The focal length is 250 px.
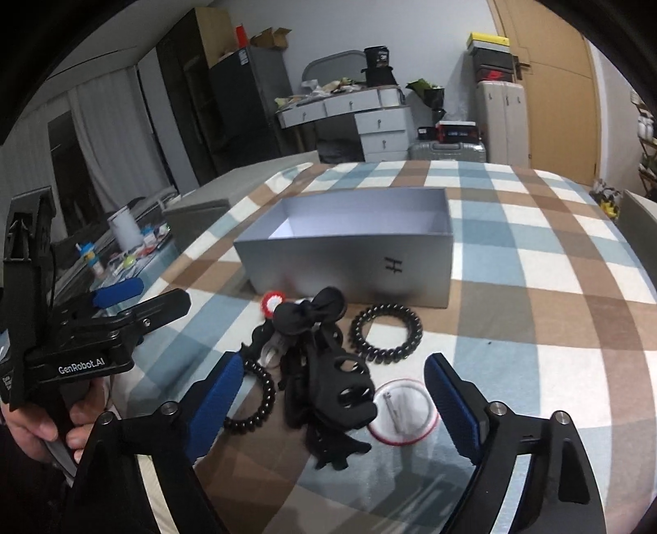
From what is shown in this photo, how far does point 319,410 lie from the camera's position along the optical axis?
114mm

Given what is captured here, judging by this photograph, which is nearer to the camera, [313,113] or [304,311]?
[304,311]

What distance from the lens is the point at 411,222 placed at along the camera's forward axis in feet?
0.800

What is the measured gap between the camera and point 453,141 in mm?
1142

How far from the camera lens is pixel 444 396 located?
8.4cm

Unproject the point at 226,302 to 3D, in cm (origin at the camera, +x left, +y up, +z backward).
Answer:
(11.7, -1.9, -25.5)

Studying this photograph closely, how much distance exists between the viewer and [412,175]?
452 mm

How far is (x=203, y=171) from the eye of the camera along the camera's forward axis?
7.709ft

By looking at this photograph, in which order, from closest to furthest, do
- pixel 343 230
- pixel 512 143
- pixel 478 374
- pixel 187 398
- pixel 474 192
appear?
pixel 187 398, pixel 478 374, pixel 343 230, pixel 474 192, pixel 512 143

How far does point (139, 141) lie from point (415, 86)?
3160mm

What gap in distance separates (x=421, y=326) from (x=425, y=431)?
7.4 cm

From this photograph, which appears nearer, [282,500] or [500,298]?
[282,500]

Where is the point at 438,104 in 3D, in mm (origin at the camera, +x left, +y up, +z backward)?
(-746, 1310, -1377)

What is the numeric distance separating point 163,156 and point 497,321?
3.514 m

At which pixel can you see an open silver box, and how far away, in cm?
[353, 251], 17.9 cm

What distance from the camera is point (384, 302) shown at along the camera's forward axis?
20.0 cm

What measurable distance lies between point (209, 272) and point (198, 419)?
293 millimetres

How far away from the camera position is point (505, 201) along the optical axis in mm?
302
